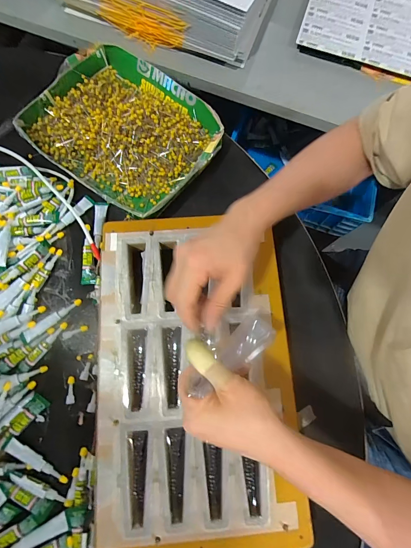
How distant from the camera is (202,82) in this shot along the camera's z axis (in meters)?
0.50

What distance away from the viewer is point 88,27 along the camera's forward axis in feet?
1.67

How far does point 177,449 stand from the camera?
0.33 m

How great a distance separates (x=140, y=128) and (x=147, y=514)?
490 millimetres

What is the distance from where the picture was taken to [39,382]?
0.37 metres

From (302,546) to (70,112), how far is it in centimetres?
62.1

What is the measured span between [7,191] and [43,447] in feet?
1.12

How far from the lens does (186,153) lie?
446mm

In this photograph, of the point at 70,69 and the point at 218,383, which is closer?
the point at 218,383

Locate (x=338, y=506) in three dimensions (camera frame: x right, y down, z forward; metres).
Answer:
(0.104, 0.181, 0.228)

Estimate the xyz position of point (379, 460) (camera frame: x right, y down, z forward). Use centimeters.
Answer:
(25.3, 27.0, 42.1)

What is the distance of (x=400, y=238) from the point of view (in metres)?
0.25

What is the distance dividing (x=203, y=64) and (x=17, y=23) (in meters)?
0.33

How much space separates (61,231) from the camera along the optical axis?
0.41 m

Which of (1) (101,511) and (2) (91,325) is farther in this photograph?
(2) (91,325)

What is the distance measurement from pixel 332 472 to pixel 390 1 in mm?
800

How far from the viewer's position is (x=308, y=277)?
1.366 ft

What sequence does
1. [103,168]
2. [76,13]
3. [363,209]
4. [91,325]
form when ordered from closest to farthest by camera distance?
1. [91,325]
2. [103,168]
3. [76,13]
4. [363,209]

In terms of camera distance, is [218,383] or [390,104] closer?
[218,383]

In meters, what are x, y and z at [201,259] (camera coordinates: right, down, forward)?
(-0.003, -0.013, 0.255)

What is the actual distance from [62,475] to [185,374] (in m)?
0.21

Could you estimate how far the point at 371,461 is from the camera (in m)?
0.42

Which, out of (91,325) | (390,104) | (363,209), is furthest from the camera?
(363,209)
